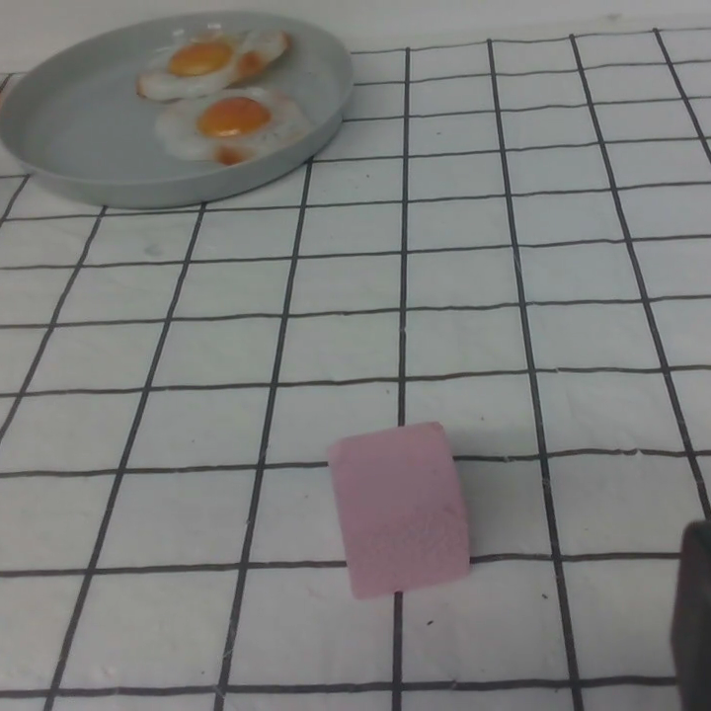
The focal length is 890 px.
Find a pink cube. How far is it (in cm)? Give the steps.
Location: (395, 477)
Edges: (387, 430), (415, 588)
Span in the image = sqrt((415 - 387)**2 + (588 - 430)**2) = 160 px
True span ~ 4.7 cm
Depth = focal length * true span / span in the image = 890 * 4.7 / 160 = 26.1 cm
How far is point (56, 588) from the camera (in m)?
0.280
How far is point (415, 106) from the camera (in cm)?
48.2
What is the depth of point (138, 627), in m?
0.267
